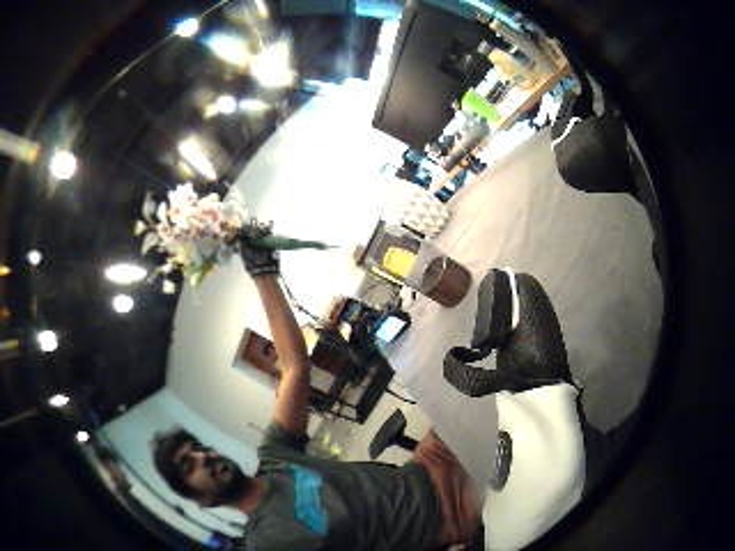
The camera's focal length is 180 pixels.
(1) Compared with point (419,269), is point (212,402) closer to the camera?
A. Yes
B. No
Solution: B.
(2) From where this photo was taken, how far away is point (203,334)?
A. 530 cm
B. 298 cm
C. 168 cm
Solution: B.
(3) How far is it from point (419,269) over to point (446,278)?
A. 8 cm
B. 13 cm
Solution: A.
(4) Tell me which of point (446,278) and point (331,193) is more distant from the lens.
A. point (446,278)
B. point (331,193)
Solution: B.
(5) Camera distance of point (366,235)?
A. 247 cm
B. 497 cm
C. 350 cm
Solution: C.
